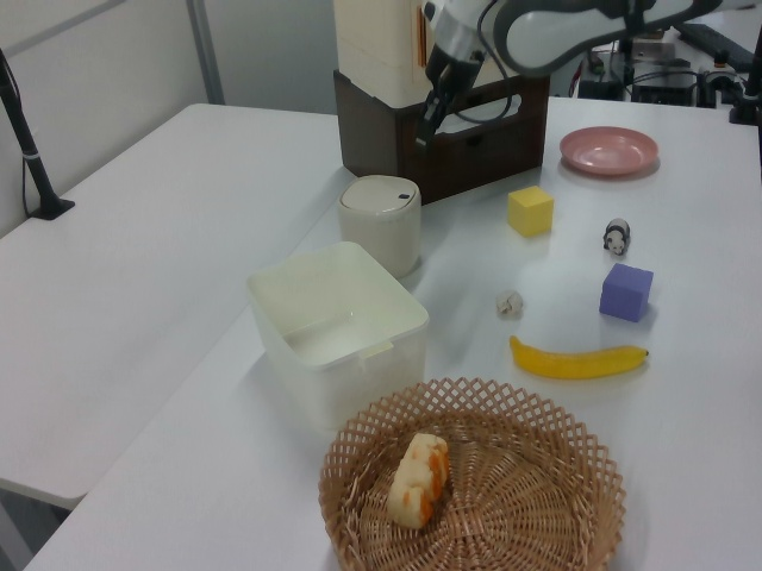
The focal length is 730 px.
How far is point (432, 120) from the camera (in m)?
1.04
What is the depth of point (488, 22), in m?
0.95
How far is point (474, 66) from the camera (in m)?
1.02
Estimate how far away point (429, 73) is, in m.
1.04
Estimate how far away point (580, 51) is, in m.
0.86
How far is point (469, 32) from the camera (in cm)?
96.3
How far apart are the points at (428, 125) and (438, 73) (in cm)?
7.5
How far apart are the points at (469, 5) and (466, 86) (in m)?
0.12
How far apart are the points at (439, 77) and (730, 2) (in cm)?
37.5
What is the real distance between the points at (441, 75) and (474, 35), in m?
0.08
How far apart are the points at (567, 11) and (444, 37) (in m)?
0.20
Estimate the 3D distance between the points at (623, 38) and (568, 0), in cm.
7.7
